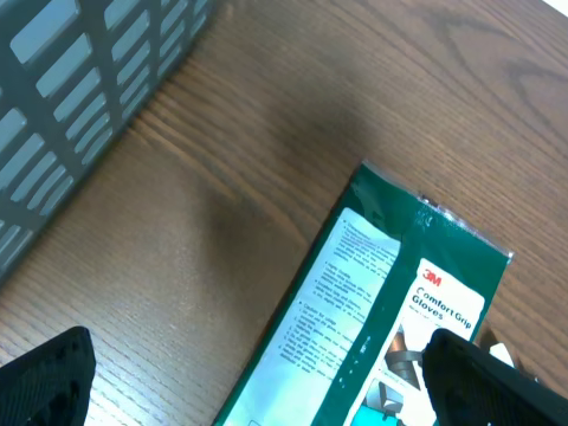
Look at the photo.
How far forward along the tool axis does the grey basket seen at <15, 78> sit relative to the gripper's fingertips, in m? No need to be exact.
0.05 m.
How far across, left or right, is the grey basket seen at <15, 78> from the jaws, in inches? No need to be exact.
Left 3 in.
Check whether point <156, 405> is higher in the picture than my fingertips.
No.
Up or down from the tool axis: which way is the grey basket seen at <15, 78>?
Up.
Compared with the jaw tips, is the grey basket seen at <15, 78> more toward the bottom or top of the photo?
Top.
